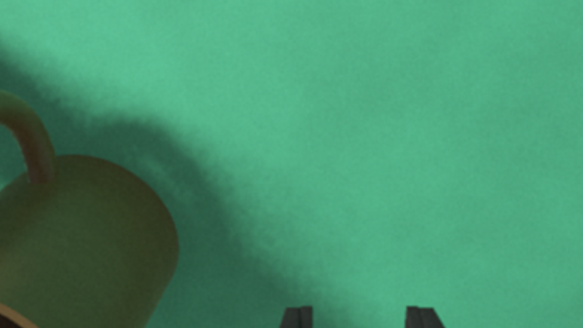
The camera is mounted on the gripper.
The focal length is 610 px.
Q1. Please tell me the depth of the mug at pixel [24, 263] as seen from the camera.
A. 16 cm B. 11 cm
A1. A. 16 cm

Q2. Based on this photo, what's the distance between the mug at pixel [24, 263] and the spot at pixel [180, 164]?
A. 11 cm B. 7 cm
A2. B. 7 cm

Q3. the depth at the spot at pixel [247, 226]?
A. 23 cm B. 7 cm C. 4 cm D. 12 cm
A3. A. 23 cm

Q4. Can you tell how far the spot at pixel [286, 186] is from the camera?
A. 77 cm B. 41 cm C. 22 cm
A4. C. 22 cm

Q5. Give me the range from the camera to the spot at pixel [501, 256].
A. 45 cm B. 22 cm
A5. B. 22 cm

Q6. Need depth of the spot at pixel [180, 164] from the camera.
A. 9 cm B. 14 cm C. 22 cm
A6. C. 22 cm

